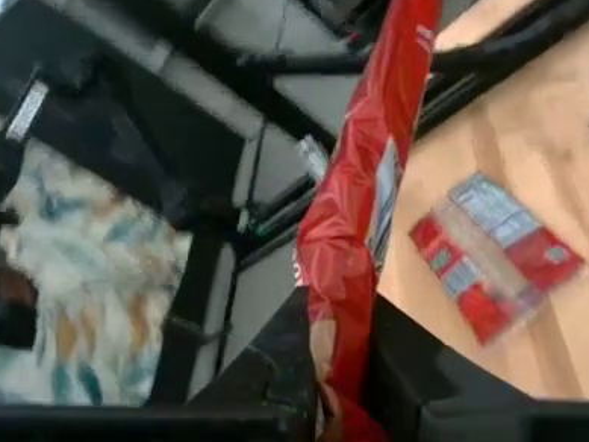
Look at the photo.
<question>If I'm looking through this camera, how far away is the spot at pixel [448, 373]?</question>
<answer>67 mm from the camera.</answer>
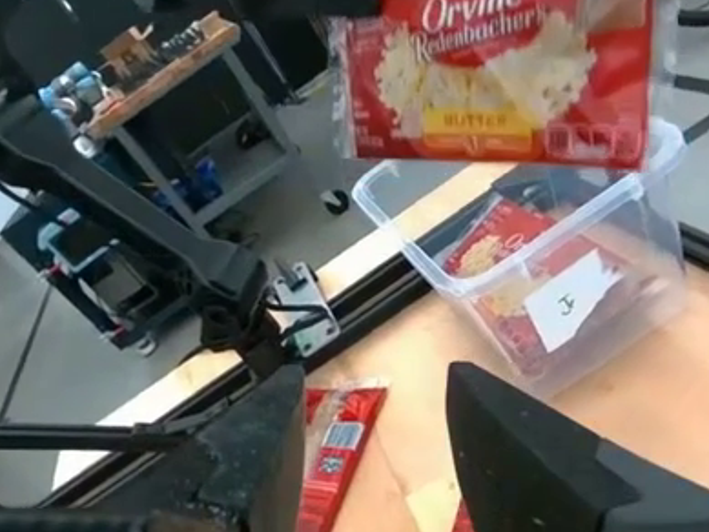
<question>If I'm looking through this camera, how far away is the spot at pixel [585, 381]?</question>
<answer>463 mm from the camera.</answer>
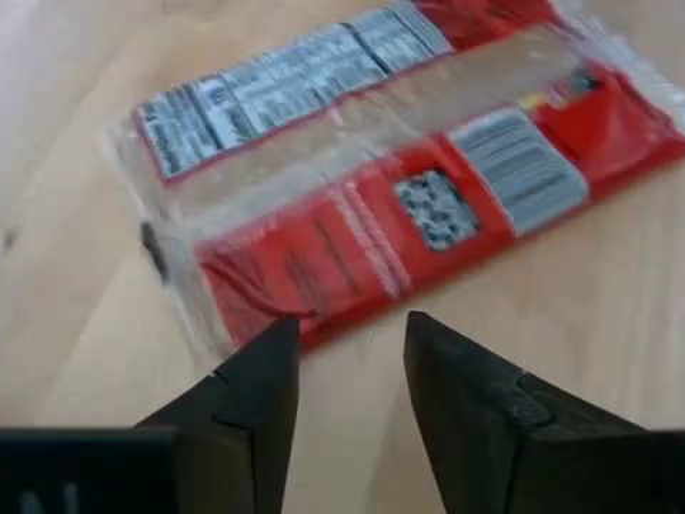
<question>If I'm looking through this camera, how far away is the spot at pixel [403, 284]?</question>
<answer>127 mm from the camera.</answer>
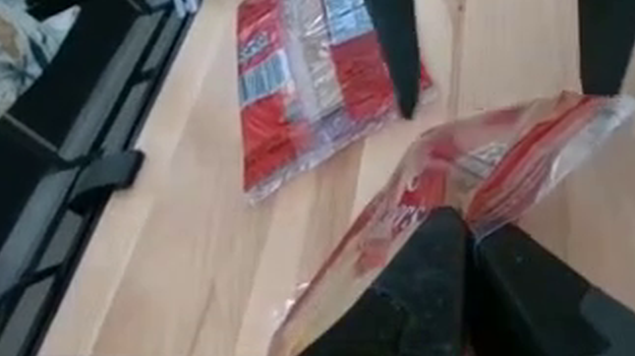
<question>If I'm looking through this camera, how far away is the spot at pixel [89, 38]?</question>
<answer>2609 mm from the camera.</answer>
